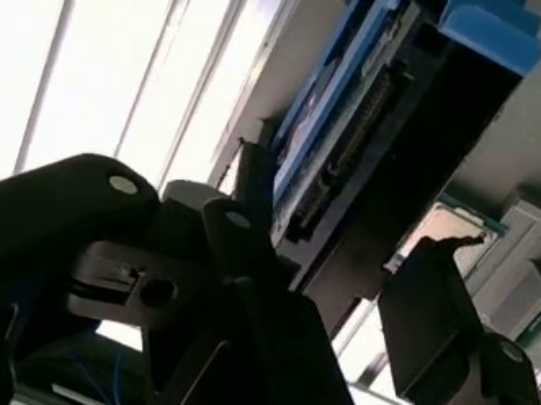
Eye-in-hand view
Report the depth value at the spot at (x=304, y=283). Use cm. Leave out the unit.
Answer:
13.6
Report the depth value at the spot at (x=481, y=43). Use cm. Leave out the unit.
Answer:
10.5
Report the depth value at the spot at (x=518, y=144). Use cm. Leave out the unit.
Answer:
26.6
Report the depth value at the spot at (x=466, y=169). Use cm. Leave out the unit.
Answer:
27.3
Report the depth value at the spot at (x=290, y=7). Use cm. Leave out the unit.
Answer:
26.0
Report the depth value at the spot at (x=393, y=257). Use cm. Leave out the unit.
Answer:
13.3
